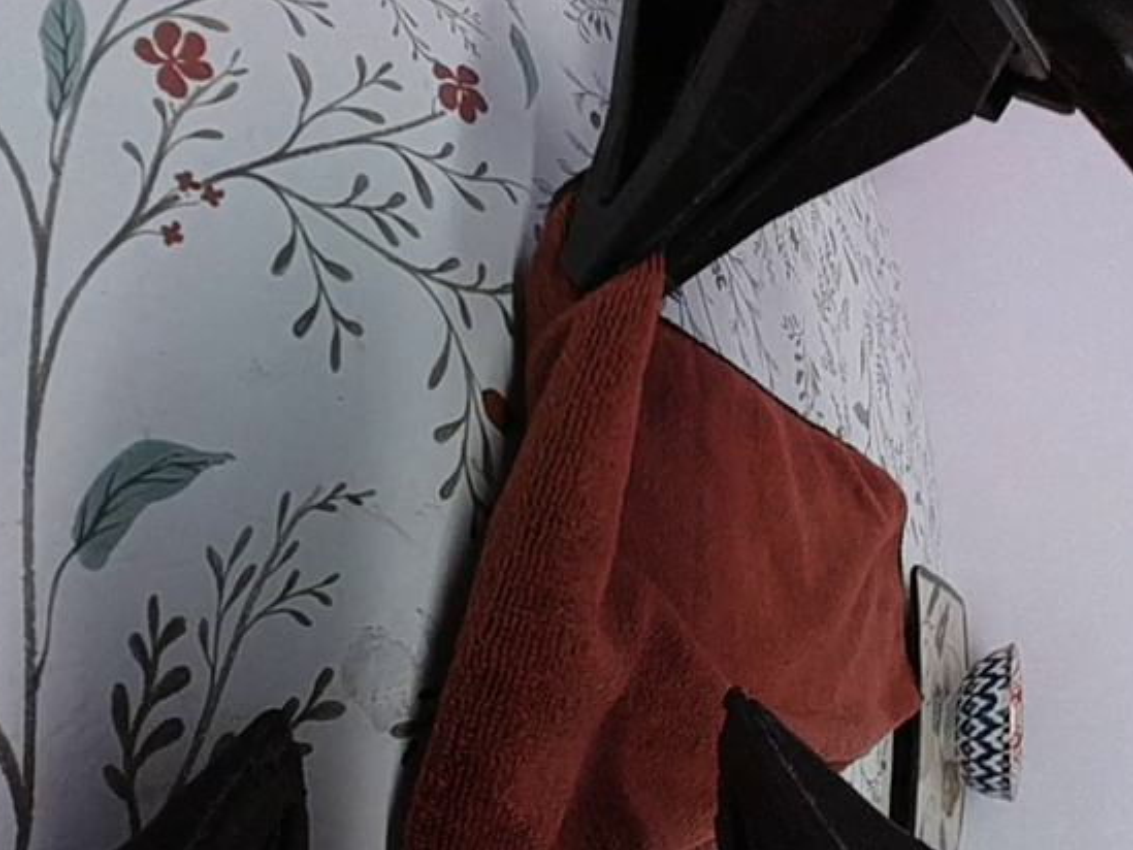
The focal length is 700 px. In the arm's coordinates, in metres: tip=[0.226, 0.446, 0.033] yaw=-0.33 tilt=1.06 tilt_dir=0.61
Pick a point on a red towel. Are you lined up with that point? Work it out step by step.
Red towel: at (692, 543)
Going straight down, the gripper lands at: (452, 736)
Offset right in the image ≈ 0.084 m
Offset up in the image ≈ 0.036 m
Image right, in the arm's axes = (cos(yaw), sin(yaw)) = (cos(-0.33), sin(-0.33)) = (0.946, -0.324)
Image up, in the arm's axes = (-sin(yaw), cos(yaw)) = (0.324, 0.946)
Move = offset right * image right + offset up * image up = 0.084 * (0.946, -0.324) + 0.036 * (0.324, 0.946) = (0.091, 0.007) m
Goal = tip + move = (0.226, 0.446) + (0.091, 0.007) = (0.317, 0.453) m
Length of the move = sqrt(0.091^2 + 0.007^2) = 0.091 m
Lined up (within 0.02 m)? 0.091 >= 0.02, so no
